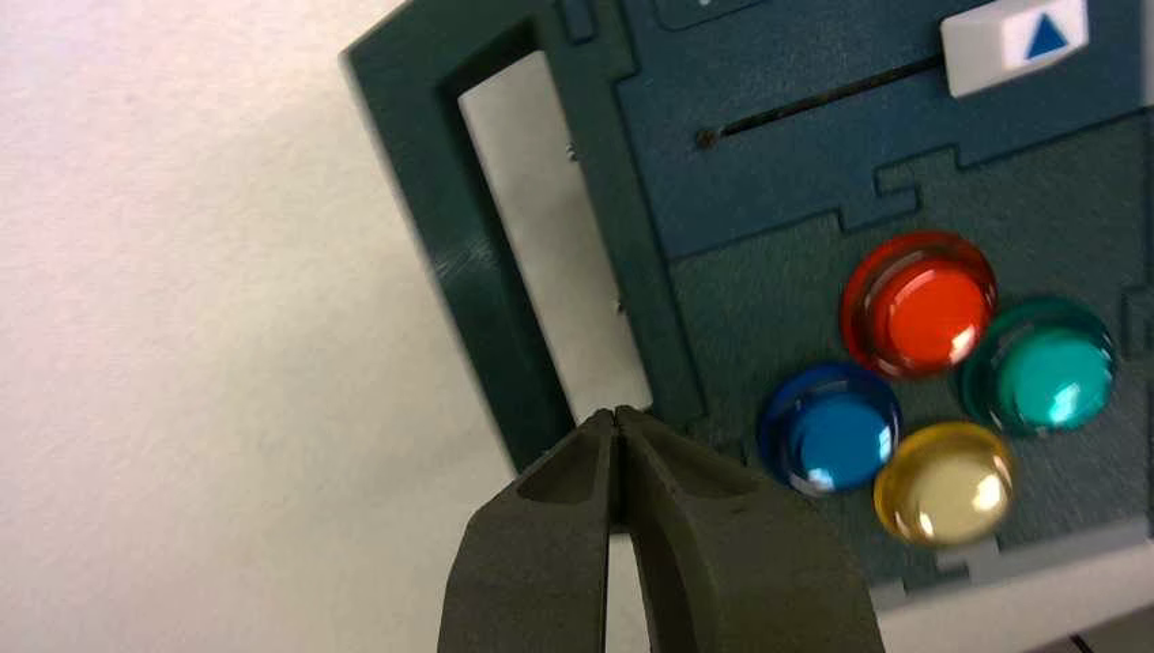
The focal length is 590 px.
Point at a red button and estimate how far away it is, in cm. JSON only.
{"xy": [919, 298], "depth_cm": 11.9}
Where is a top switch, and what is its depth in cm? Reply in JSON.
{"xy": [1011, 37], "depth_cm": 9.8}
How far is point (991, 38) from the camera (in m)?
0.099
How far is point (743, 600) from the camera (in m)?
0.069
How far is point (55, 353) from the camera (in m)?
0.215
